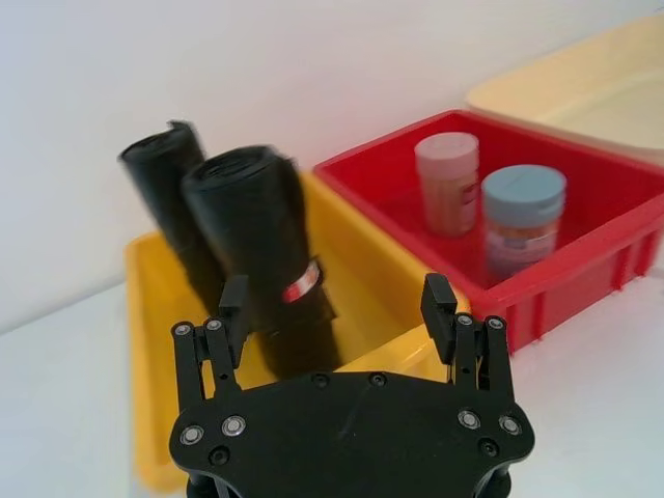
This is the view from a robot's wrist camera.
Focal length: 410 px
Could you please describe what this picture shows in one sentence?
A black gripper is in front of a yellow bin holding two dark rolls and a red bin holding two lidded jars, with a pale cream container behind them.
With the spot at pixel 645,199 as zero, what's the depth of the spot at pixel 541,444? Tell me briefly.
Estimated -0.058m.
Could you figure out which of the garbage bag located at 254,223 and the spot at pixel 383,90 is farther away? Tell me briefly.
The spot at pixel 383,90 is the farther one.
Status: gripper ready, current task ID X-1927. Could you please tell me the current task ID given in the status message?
The current task ID is X-1927.
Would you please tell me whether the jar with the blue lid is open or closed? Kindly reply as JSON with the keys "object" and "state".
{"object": "jar with the blue lid", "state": "closed"}
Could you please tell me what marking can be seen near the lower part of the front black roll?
It has a small red and white marking, like a label.
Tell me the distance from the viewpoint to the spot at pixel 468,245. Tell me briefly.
Depth: 0.360m.
